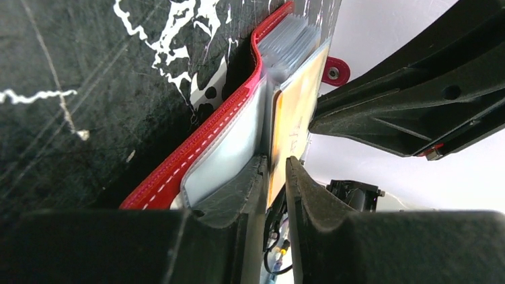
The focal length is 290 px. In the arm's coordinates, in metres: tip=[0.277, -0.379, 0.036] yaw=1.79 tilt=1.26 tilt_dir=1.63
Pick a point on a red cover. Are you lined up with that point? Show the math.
Red cover: pixel (155, 192)
Going straight down, the gripper lands at: (275, 159)
Offset right in the picture ≈ -0.046 m
Offset up in the picture ≈ 0.068 m, ignoring height (the point only appears below the landing spot because of the viewpoint)
Picture right, in the arm's axes = (cos(yaw), sin(yaw)) = (cos(1.79), sin(1.79)) = (-0.217, 0.976)
Picture up, in the arm's axes = (-sin(yaw), cos(yaw)) = (-0.976, -0.217)
Move = offset right × picture right + offset up × picture up = -0.046 × (-0.217, 0.976) + 0.068 × (-0.976, -0.217) = (-0.056, -0.060) m
New position = tip + move = (0.277, -0.379) + (-0.056, -0.060) = (0.221, -0.439) m
Distance to move = √((-0.056)² + (-0.060)²) = 0.082 m
Lined up (within 0.02 m)? 0.082 ≥ 0.02, so no
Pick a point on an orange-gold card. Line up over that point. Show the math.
Orange-gold card: pixel (296, 102)
Going straight down, the gripper lands at: (275, 159)
Offset right in the picture ≈ 0.024 m
Offset up in the picture ≈ 0.020 m
Picture right, in the arm's axes = (cos(yaw), sin(yaw)) = (cos(1.79), sin(1.79)) = (-0.217, 0.976)
Picture up, in the arm's axes = (-sin(yaw), cos(yaw)) = (-0.976, -0.217)
Move = offset right × picture right + offset up × picture up = 0.024 × (-0.217, 0.976) + 0.020 × (-0.976, -0.217) = (-0.025, 0.019) m
New position = tip + move = (0.277, -0.379) + (-0.025, 0.019) = (0.252, -0.360) m
Distance to move = √((-0.025)² + 0.019²) = 0.031 m
Lined up before the move (within 0.02 m)? 0.031 ≥ 0.02, so no
